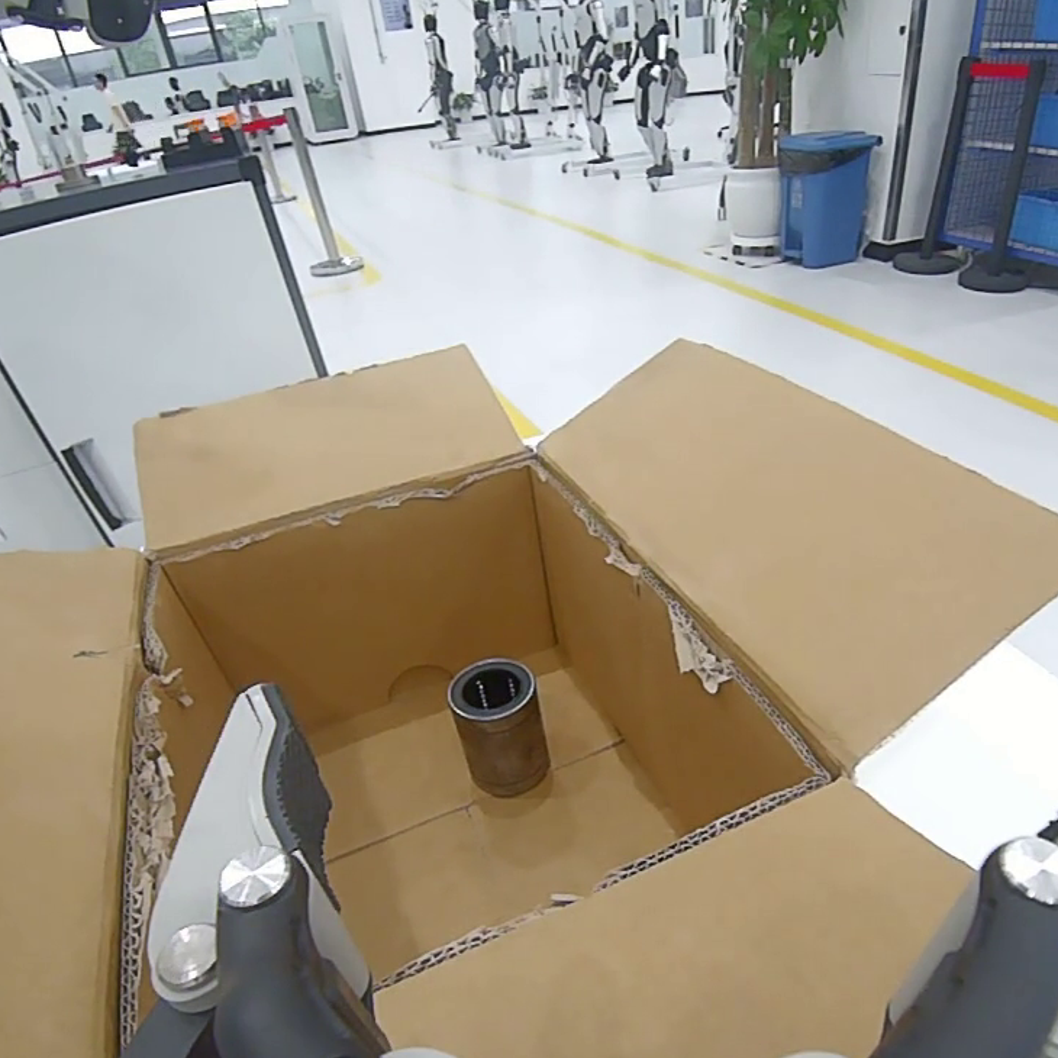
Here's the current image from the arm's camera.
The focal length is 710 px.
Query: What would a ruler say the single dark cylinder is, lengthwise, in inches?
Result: 3.4 inches.
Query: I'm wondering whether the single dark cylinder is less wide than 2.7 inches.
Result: Yes.
